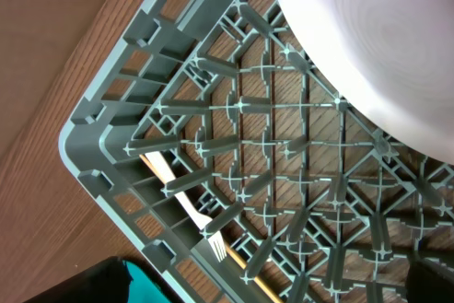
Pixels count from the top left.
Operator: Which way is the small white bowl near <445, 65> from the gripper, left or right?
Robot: Right, no doubt.
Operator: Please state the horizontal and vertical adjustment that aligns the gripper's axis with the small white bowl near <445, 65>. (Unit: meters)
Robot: Go 0.106 m right and 0.051 m up.
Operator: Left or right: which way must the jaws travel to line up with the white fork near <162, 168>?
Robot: I'd say left.
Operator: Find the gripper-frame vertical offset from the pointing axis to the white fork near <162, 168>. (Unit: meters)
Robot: You'd move 0.078 m down.
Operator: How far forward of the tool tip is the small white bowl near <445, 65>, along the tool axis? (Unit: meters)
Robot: Something like 0.116 m.
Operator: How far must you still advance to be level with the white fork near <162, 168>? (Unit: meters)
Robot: 0.243 m along the approach axis.
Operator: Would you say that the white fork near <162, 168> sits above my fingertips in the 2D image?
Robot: Yes.
